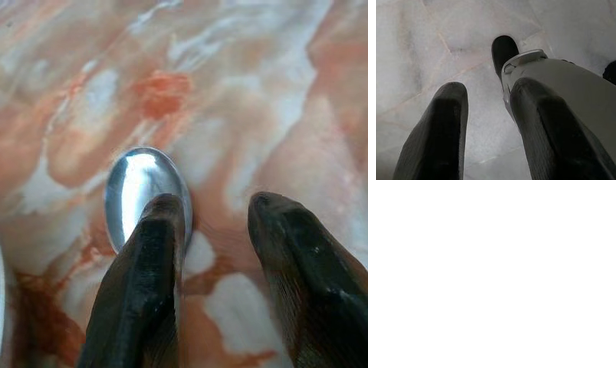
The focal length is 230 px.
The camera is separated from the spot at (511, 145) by 69.3 centimeters.
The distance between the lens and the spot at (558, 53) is 65.4 centimeters.
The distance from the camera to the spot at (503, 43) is 62.5 centimeters.
